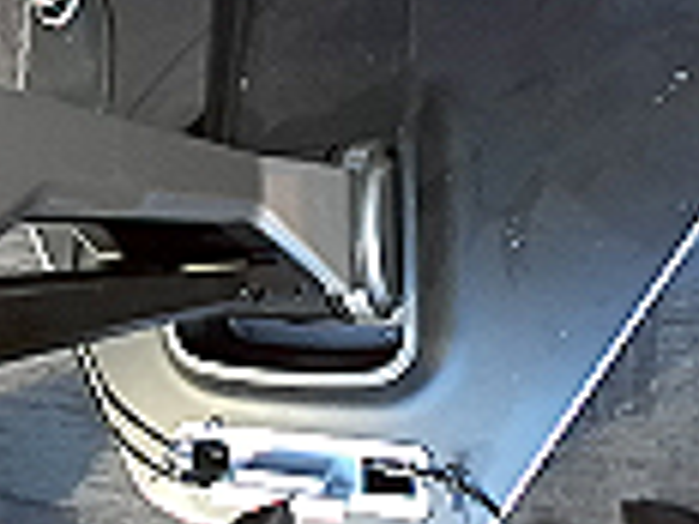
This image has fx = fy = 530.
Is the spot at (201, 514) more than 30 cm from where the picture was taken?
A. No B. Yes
B
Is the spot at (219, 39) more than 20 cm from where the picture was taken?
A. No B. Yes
B
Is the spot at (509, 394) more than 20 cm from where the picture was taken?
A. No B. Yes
B
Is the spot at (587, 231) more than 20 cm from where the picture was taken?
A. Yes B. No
A
